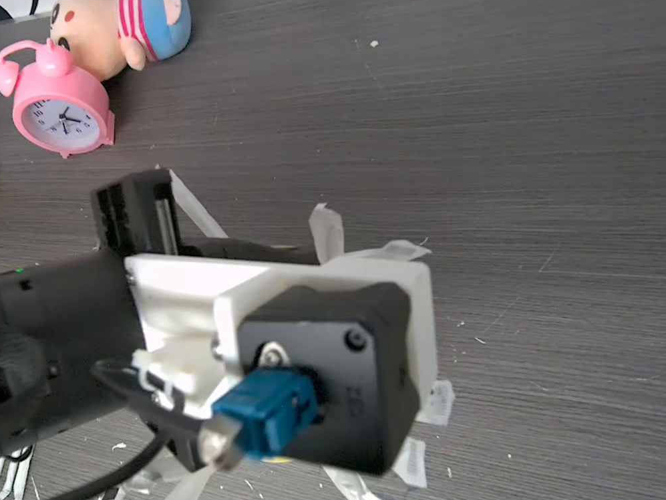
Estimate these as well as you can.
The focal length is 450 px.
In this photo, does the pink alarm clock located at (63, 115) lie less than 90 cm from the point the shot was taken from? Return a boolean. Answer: True
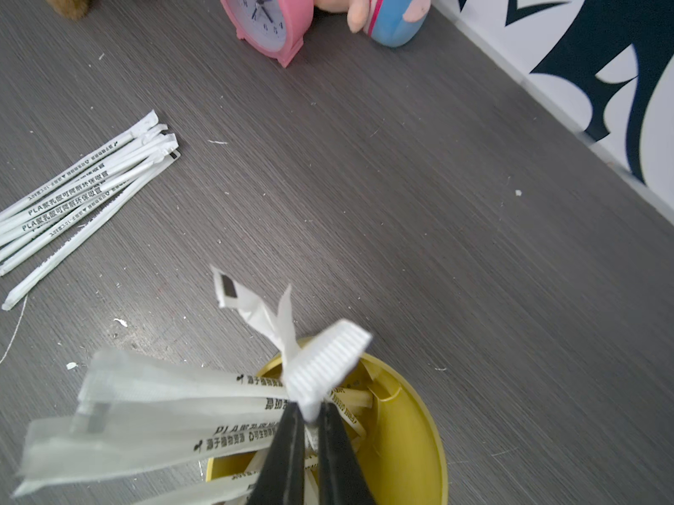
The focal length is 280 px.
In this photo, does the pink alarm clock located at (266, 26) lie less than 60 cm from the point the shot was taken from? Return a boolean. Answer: True
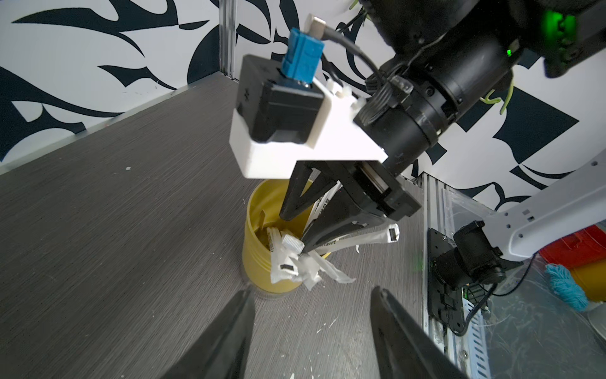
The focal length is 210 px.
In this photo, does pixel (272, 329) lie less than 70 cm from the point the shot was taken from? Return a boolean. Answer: True
